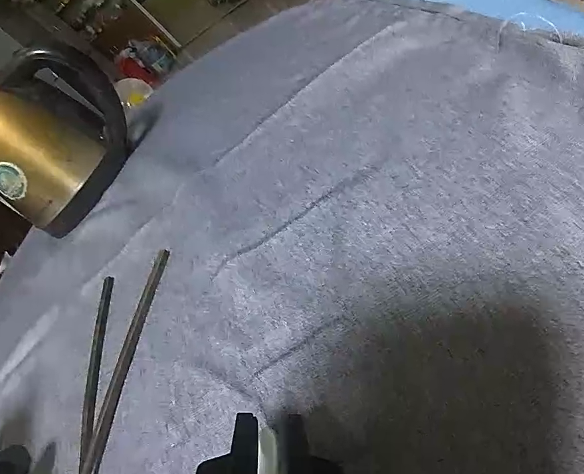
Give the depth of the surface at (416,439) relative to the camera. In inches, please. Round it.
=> 4 inches.
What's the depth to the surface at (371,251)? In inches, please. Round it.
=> 6 inches.
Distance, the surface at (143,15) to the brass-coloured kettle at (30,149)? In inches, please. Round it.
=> 169 inches.
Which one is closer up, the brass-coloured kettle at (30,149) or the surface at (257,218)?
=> The surface at (257,218).
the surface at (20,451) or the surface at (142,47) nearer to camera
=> The surface at (20,451).
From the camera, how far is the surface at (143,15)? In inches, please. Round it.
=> 147 inches.
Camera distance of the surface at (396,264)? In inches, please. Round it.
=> 6 inches.
